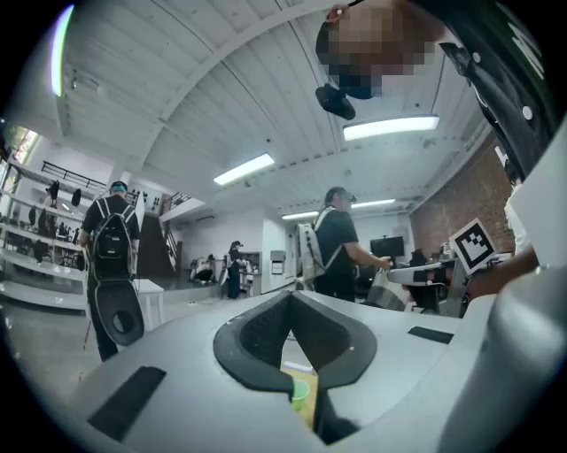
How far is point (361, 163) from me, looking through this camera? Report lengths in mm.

Approx. 2334mm.

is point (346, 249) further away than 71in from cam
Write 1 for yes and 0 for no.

0

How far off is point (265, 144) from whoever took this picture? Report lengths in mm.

Approx. 1951mm.

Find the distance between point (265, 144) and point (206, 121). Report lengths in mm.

Approx. 938mm.

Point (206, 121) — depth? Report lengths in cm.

Approx. 139.7cm.

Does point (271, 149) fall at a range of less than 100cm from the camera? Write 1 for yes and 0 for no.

0

